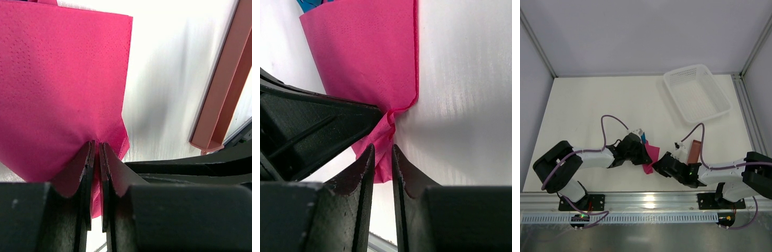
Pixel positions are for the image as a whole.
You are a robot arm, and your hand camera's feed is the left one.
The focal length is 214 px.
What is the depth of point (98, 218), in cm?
19.9
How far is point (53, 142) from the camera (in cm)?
12.1
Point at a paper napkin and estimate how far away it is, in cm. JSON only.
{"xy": [29, 84], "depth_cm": 10.1}
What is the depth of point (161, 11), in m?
0.153
